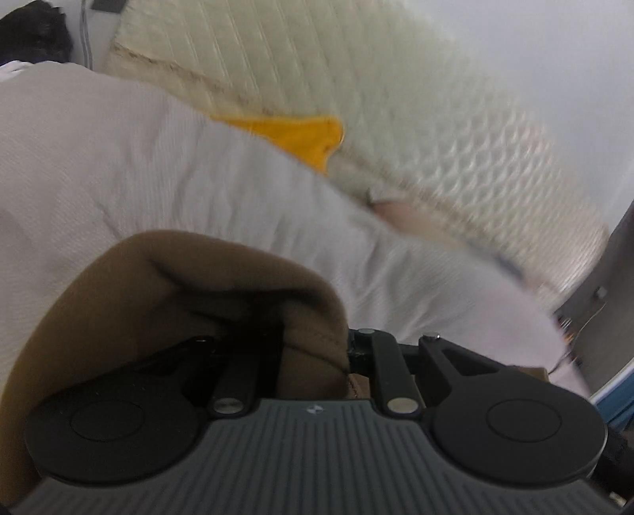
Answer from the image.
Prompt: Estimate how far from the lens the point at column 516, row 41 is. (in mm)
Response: About 515 mm.

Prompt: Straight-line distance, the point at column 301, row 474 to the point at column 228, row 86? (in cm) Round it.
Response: ~62 cm

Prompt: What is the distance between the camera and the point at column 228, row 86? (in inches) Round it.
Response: Around 20 in.

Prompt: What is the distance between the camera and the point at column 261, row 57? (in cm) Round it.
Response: About 48 cm from the camera.

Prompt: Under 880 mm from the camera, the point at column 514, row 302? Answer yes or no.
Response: Yes.

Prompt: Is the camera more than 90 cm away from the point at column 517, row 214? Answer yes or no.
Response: No.

